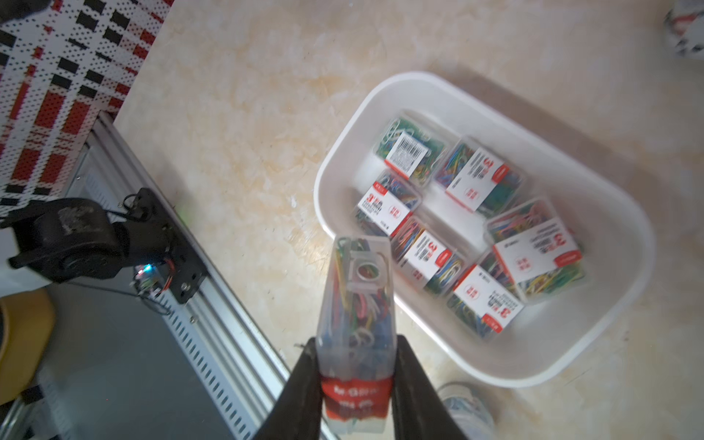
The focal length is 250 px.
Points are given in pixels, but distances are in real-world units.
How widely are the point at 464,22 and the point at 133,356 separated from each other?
683mm

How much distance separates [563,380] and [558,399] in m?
0.017

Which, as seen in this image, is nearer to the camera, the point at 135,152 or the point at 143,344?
the point at 143,344

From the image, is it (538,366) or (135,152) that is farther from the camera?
(135,152)

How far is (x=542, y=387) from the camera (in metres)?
0.233

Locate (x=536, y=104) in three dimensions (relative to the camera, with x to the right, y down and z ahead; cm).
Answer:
(18.2, -10.5, 24.6)

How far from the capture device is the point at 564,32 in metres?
0.241

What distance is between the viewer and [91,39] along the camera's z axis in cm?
42.7

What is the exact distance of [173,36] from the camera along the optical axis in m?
0.436

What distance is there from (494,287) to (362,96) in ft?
0.812

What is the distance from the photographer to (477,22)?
26.8cm

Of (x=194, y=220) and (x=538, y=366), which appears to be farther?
(x=194, y=220)

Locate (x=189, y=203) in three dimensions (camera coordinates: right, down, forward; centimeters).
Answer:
(-27.0, -2.1, 40.3)

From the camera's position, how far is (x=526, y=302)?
206 millimetres

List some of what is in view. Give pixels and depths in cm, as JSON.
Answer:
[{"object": "white storage box", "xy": [419, 82], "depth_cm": 22.5}]

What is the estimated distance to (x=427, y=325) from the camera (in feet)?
0.692

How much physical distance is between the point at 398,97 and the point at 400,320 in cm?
22.4

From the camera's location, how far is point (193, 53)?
16.41 inches
